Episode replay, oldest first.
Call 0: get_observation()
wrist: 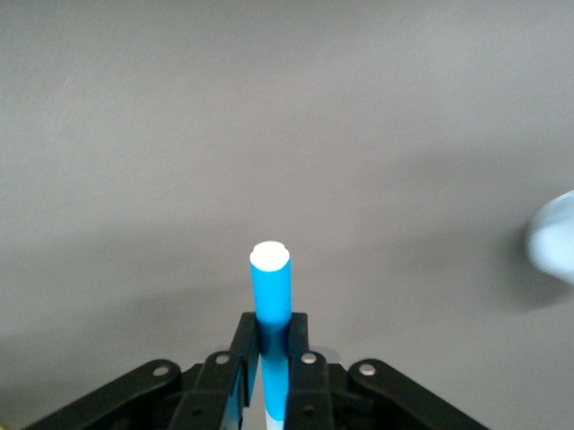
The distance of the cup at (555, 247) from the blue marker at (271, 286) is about 285 mm.
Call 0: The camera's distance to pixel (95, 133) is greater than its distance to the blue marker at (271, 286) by 144 mm.
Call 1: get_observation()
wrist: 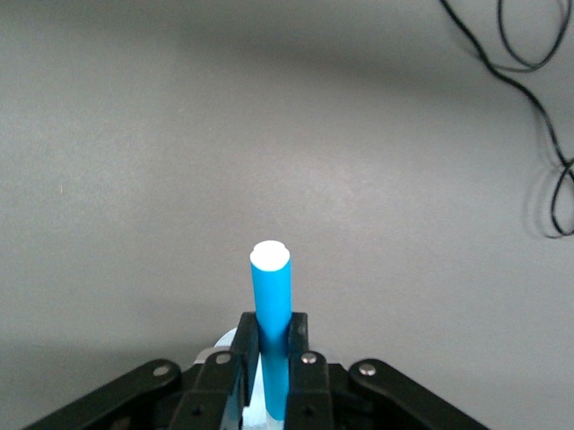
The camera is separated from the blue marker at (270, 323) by 145 mm.
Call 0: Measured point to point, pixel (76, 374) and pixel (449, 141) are 406 mm apart.
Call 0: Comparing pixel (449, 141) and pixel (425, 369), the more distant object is pixel (425, 369).
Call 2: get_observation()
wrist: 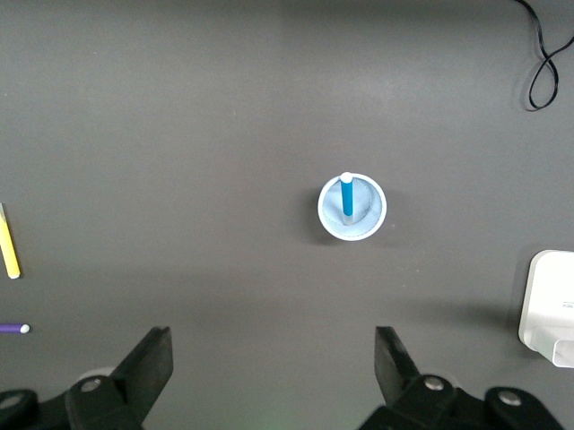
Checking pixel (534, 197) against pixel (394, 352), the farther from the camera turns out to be pixel (534, 197).
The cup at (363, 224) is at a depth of 519 mm.
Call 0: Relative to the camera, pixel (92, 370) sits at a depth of 327 mm.
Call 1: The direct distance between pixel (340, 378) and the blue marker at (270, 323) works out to 40 mm.
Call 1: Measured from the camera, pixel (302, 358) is 119 mm away.
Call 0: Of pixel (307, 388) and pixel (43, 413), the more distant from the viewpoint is pixel (43, 413).
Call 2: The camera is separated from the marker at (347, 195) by 472 mm.
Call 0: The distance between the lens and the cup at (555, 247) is 295 mm.
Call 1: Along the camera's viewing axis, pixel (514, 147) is 347 mm out.
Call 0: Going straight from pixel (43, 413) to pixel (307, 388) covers 367 mm.
